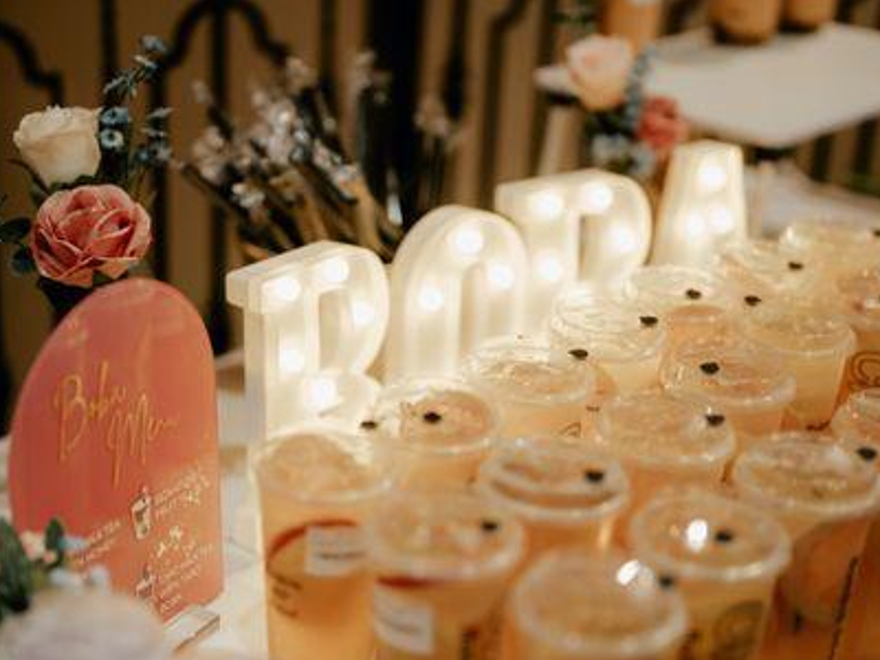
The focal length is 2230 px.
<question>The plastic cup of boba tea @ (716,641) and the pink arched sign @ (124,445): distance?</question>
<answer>Roughly 0.41 meters</answer>
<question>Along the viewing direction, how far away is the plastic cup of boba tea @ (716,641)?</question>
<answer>Roughly 1.28 meters</answer>
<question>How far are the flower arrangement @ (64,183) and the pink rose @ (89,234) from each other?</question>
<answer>Roughly 0.05 meters</answer>
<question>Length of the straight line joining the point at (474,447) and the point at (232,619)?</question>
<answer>Roughly 0.24 meters</answer>
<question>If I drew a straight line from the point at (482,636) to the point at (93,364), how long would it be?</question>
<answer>Roughly 0.31 meters</answer>
